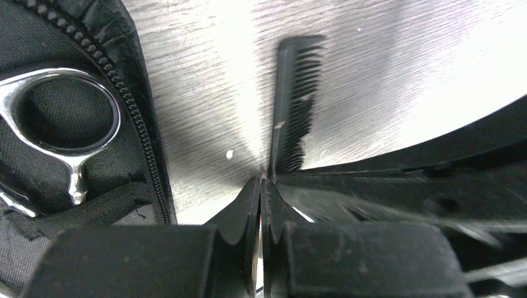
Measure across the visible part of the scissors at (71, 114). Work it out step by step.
Real span ≈ 2.6 cm
Opposite edges: (32, 148), (108, 85)
Span in pixels = sqrt((108 - 32)^2 + (148 - 85)^2) = 99 px
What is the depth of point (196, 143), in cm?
11.3
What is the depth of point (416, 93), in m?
0.186
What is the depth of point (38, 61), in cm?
5.9
